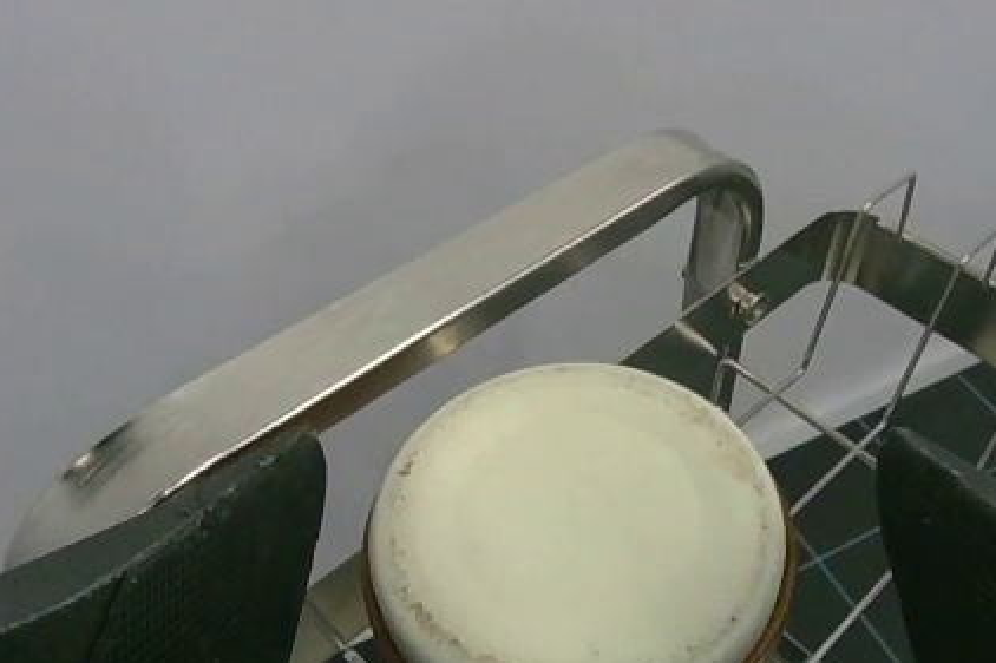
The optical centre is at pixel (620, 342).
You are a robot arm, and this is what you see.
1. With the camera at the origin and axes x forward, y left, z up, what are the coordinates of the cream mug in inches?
5.2, 0.2, -1.3
